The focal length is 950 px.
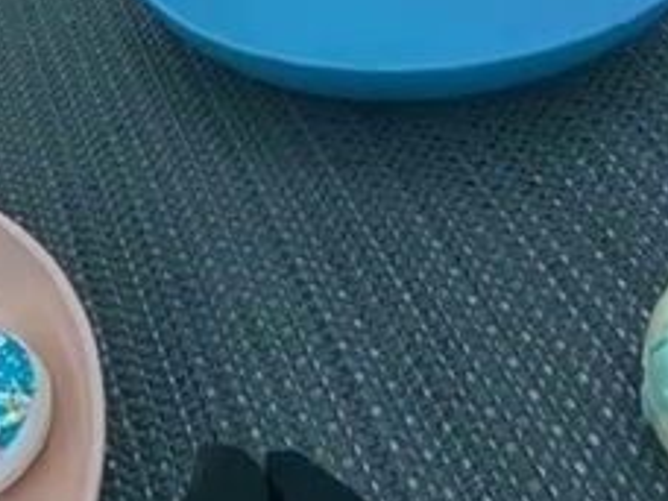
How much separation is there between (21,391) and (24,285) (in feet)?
0.108

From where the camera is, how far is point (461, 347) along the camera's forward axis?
24.7cm

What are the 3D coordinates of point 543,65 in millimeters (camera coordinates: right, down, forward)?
(56, -50, 281)

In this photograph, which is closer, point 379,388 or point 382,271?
point 379,388

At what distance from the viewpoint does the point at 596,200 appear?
0.278m

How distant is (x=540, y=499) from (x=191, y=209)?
0.423 ft

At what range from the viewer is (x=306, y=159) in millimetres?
296

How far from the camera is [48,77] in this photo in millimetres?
332

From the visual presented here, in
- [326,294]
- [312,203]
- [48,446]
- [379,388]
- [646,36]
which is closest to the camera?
[48,446]

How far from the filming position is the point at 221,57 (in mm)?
292

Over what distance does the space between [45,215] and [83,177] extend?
18 mm

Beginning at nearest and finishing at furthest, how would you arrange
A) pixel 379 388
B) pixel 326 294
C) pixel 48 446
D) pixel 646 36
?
pixel 48 446 → pixel 379 388 → pixel 326 294 → pixel 646 36

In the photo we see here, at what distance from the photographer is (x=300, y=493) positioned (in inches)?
3.58

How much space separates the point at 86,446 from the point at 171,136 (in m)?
0.128

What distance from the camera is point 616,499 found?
21.8 centimetres

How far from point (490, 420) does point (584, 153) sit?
0.094 meters

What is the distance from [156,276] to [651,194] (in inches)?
5.40

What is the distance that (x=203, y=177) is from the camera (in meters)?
0.293

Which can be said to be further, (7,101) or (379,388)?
(7,101)

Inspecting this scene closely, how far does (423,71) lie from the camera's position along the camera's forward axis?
272mm

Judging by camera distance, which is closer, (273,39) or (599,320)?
(599,320)

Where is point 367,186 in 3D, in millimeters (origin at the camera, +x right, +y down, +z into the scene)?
(9, -18, 286)

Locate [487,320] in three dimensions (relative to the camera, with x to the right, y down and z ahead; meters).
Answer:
(0.038, 0.018, 0.252)
